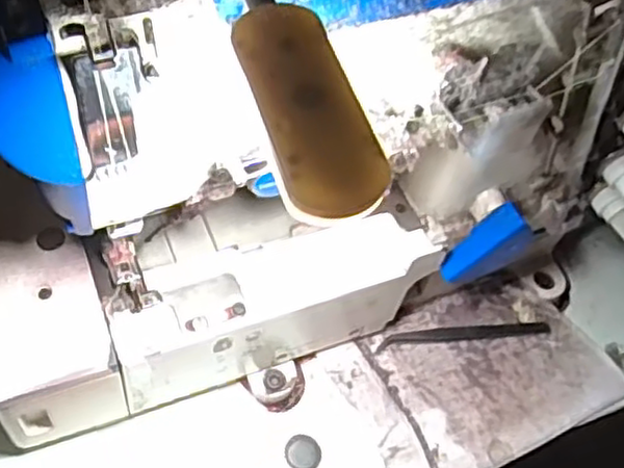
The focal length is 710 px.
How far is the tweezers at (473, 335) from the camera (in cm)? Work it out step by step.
Edges: (378, 345), (549, 325)
True span parallel to the image plane ≈ 13.2 cm
Span in the image = √((549 - 378)² + (345 - 325)²) = 172 px
Distance from the camera = focal length · true span / span in the image = 710 · 13.2 / 172 = 54.5 cm
